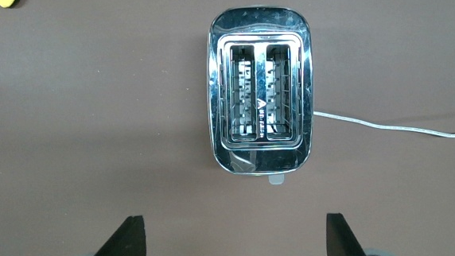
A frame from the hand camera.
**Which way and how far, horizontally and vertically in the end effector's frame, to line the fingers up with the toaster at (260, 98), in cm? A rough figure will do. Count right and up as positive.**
2, 4

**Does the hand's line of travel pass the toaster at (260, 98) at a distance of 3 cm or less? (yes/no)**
No.

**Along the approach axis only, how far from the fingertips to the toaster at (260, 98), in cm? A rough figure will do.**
29

